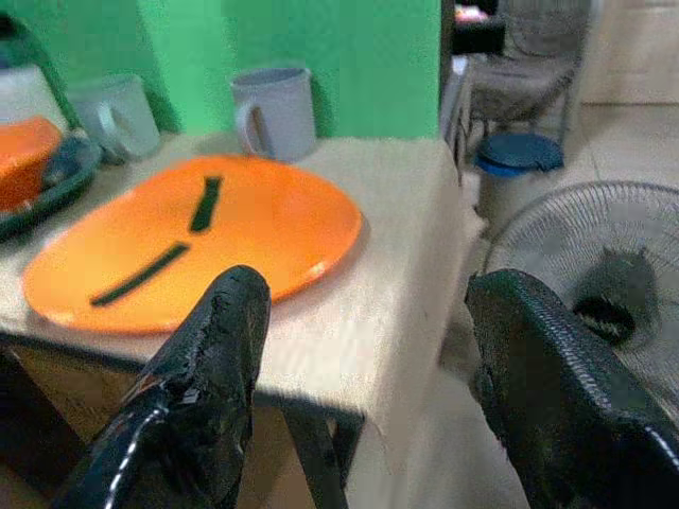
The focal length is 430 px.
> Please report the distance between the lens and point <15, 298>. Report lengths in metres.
0.294 m.
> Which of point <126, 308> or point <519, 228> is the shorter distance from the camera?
Point <126, 308>, I think.
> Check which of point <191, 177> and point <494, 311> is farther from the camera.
Point <191, 177> is the farther one.
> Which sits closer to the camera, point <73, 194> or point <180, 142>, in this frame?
I'd say point <73, 194>.
